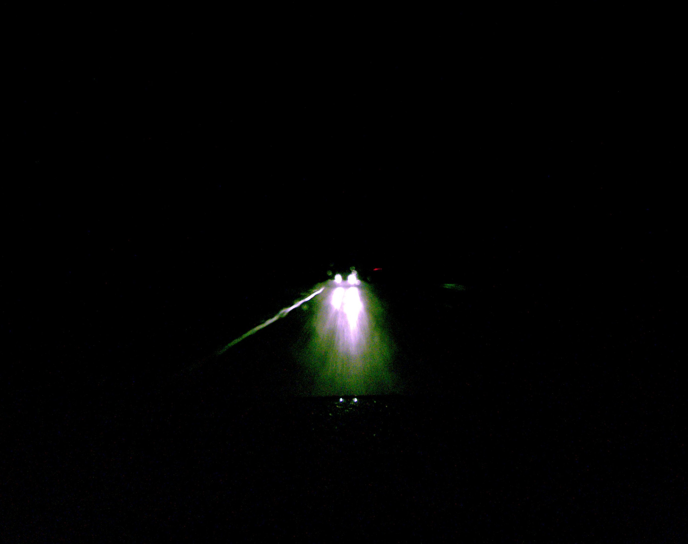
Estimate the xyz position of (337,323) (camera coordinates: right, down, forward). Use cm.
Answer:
(-25, 160, 801)

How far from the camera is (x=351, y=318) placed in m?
8.87

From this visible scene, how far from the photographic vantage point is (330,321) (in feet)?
27.4

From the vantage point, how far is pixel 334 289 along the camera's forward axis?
75.1 feet

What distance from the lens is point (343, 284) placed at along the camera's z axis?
3048 centimetres

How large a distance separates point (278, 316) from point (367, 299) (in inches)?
255

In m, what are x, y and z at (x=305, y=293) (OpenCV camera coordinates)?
(-2.88, 1.33, 17.22)

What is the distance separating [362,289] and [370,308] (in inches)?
441

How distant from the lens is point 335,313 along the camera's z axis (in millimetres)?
10002

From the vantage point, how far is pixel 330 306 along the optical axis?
11.8 m

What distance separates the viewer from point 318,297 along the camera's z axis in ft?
52.5

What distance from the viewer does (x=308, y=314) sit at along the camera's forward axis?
9830 millimetres

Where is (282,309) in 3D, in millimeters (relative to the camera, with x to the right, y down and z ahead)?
(-2728, 1502, 10476)

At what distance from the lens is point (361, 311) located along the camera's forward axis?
10140mm
